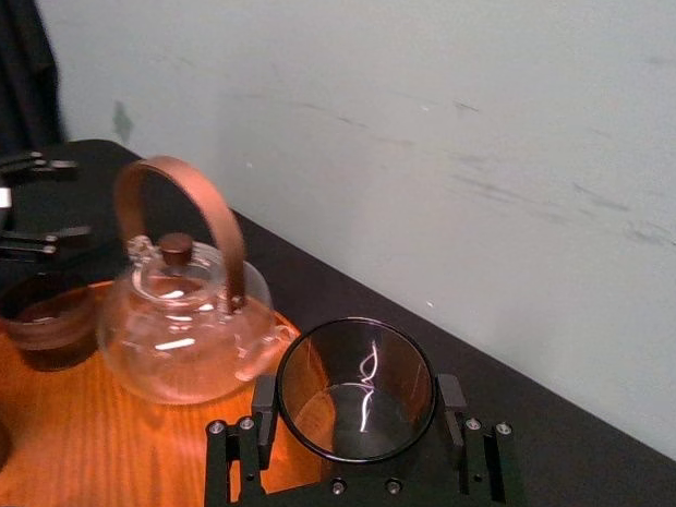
Tell me the distance from the camera to pixel (158,493).
A. 63 cm B. 29 cm C. 296 cm D. 136 cm
B.
Report the depth value at pixel (559,369).
A. 15 cm B. 62 cm C. 24 cm D. 39 cm
D.
the depth at pixel (642,262)?
A. 31 cm B. 18 cm C. 92 cm D. 54 cm
A.
Tell me whether pixel (466,115) is closer to the camera than pixel (385,185).
A. No B. Yes
B.
distance pixel (559,369) and pixel (642,262)
A. 13 cm B. 25 cm
A.
Find the distance between pixel (569,110) and the camera.
A. 68 cm B. 14 cm C. 31 cm D. 6 cm
C.
Tell me the distance from the viewpoint to pixel (142,373).
A. 32 cm B. 76 cm C. 50 cm
A.
Between pixel (158,493) and pixel (466,115), how far is it?
A. 18 cm B. 37 cm
B.
